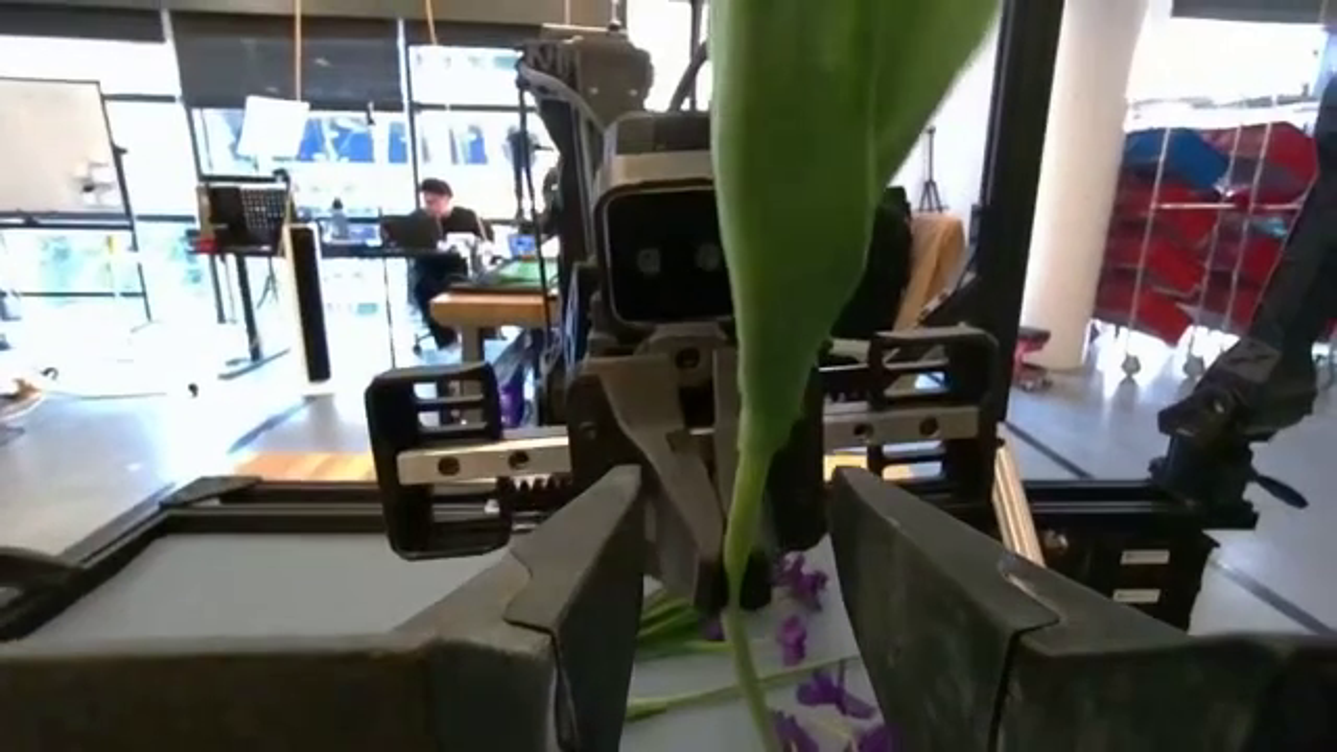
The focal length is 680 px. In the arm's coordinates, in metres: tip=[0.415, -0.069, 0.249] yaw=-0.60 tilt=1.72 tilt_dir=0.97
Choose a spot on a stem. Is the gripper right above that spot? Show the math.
Stem: at (755, 460)
Where the gripper would land: (737, 504)
Error right in the picture ≈ 0.003 m
Error up in the picture ≈ 0.001 m
Picture right, in the arm's axes = (cos(yaw), sin(yaw)) = (cos(-0.60), sin(-0.60)) = (0.825, -0.565)
Picture up, in the arm's axes = (-sin(yaw), cos(yaw)) = (0.565, 0.825)
Move = error right × picture right + error up × picture up = 0.003 × (0.825, -0.565) + 0.001 × (0.565, 0.825) = (0.003, -0.001) m
Goal = tip + move = (0.415, -0.069) + (0.003, -0.001) = (0.418, -0.070) m
Distance to move = √(0.003² + (-0.001)²) = 0.003 m
Lined up (within 0.02 m)? 0.003 < 0.02, so yes
